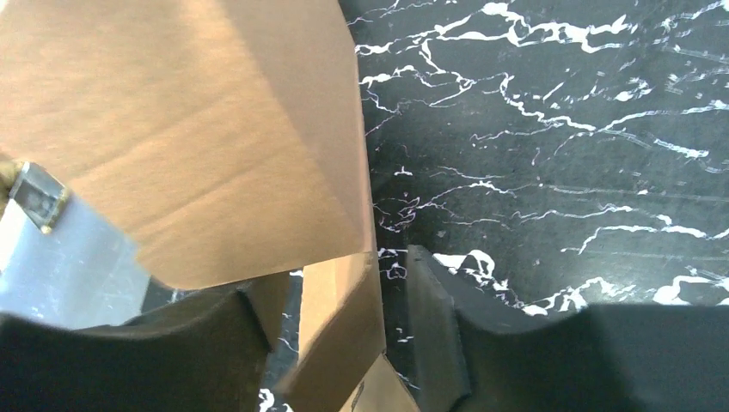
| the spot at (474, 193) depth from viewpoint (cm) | 28.2 |
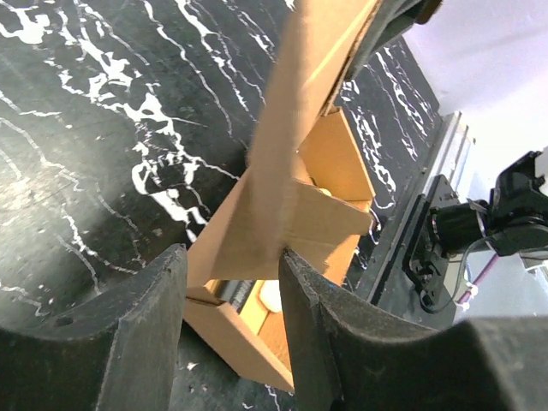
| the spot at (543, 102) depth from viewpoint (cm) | 62.6 |
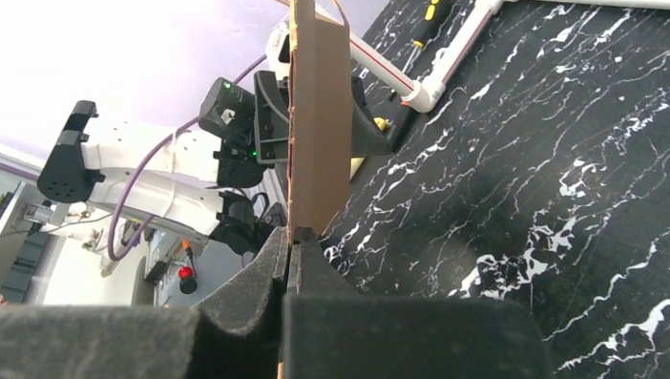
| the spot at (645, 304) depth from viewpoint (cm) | 33.9 |
